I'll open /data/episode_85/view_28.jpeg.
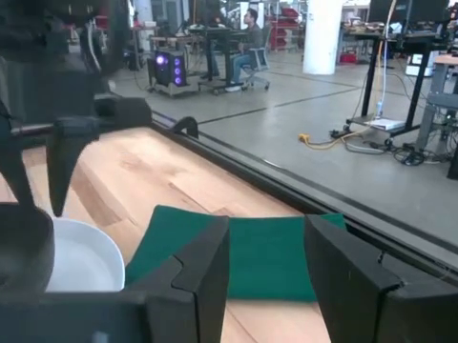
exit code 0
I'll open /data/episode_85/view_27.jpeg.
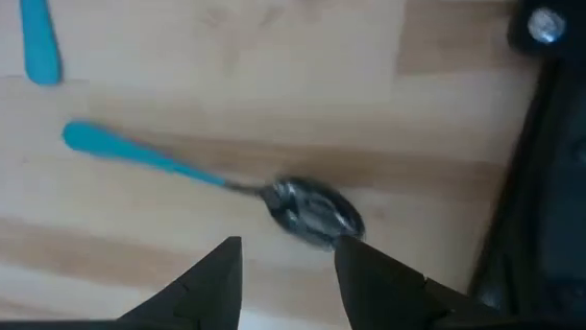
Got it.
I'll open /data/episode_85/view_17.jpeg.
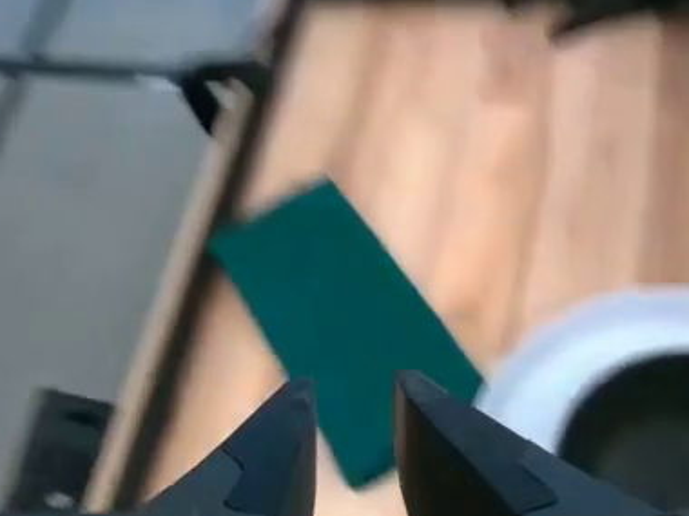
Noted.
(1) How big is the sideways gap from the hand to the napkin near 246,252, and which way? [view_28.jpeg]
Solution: 0.1cm left, roughly.
